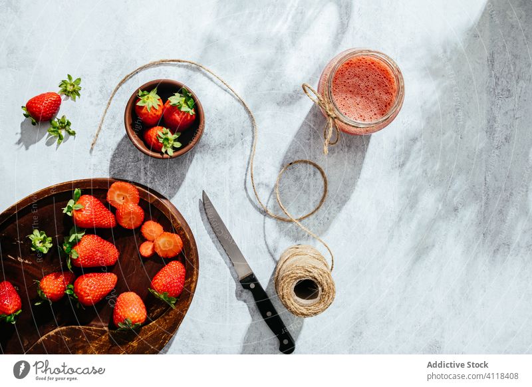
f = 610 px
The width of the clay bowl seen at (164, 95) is 8.7 cm.
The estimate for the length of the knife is 21.2 cm.
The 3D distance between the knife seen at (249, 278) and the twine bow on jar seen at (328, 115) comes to 20.7 cm.
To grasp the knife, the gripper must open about 1.9 cm.
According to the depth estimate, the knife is 70.7 cm from the camera.
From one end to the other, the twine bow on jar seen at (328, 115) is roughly 7.2 cm.
